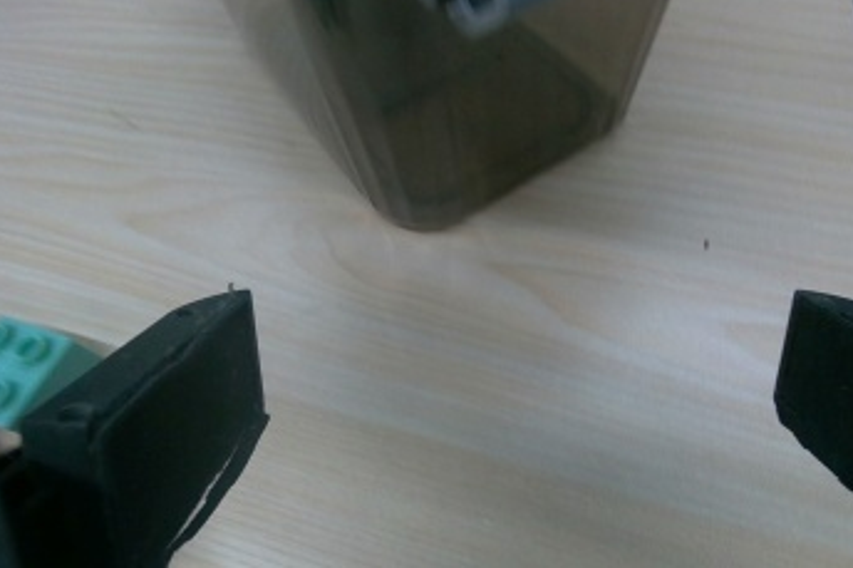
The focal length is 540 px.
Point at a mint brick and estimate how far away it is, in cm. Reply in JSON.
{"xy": [1, 370], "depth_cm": 17.0}
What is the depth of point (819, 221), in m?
0.206
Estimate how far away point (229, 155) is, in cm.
24.0
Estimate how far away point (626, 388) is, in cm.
17.6
